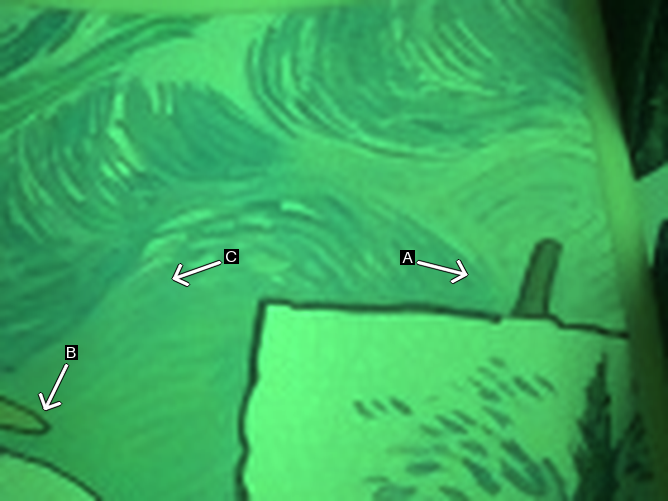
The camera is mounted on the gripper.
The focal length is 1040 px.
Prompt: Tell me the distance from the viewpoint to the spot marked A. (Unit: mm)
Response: It's 89 mm away.

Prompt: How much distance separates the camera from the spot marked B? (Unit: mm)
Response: Close to 80 mm.

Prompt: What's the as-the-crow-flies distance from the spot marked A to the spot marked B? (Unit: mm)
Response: Just about 36 mm.

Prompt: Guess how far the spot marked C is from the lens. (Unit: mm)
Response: That's 85 mm.

